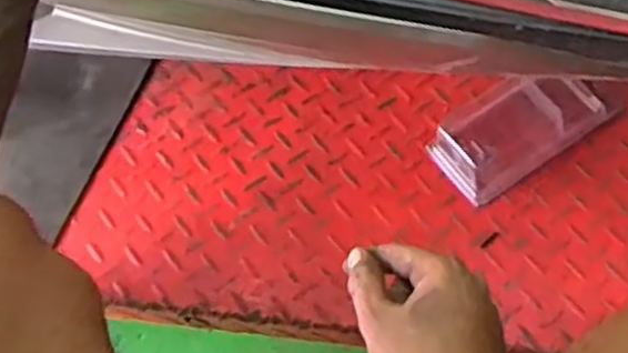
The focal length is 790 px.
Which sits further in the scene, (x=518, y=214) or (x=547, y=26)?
(x=518, y=214)

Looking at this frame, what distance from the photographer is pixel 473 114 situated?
72.1 centimetres

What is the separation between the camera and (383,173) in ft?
2.39

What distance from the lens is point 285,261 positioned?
70.2 centimetres

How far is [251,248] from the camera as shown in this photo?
2.367ft

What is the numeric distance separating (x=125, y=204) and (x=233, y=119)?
127 millimetres

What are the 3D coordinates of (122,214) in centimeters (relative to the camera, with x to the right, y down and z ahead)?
(-17.1, 3.8, 76.9)

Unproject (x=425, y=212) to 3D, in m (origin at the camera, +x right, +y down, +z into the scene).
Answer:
(0.100, 0.032, 0.703)

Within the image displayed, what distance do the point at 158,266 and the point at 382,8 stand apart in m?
0.38

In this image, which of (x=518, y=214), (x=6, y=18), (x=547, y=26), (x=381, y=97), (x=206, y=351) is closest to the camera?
(x=6, y=18)

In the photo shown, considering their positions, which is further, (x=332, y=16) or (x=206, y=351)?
(x=206, y=351)

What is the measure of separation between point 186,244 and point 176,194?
53 mm

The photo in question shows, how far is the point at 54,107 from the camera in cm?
81.2

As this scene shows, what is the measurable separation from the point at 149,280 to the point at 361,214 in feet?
0.64

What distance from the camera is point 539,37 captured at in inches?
17.58

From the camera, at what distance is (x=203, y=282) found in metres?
0.72

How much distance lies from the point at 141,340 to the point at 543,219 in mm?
447

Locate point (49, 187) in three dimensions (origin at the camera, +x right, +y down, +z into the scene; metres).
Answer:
(-0.232, 0.013, 0.767)

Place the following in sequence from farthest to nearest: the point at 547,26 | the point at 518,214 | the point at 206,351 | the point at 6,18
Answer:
the point at 206,351 → the point at 518,214 → the point at 547,26 → the point at 6,18

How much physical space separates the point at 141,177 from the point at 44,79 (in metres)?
0.13

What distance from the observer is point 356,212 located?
0.72 meters

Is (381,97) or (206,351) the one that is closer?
(381,97)

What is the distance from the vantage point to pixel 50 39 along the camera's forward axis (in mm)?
568
